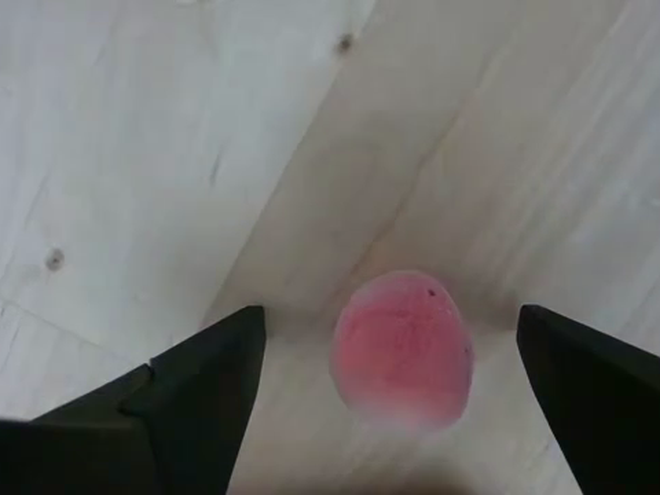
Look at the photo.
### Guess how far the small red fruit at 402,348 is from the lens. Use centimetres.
8.8

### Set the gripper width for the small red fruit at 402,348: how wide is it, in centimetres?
2.9

